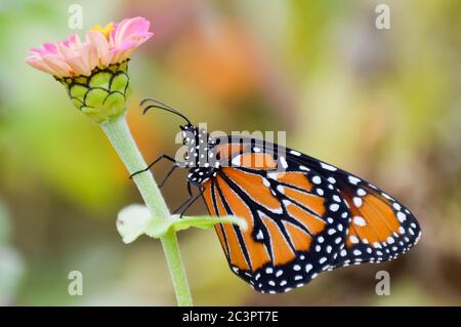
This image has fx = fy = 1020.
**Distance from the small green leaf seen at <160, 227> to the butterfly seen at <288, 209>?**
2.4 inches.

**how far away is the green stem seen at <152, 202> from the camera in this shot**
6.6 inches.

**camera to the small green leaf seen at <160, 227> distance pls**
6.4 inches.

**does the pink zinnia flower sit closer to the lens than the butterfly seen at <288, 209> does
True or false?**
True.

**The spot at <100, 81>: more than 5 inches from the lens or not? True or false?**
True.

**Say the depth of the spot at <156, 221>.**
6.5 inches.

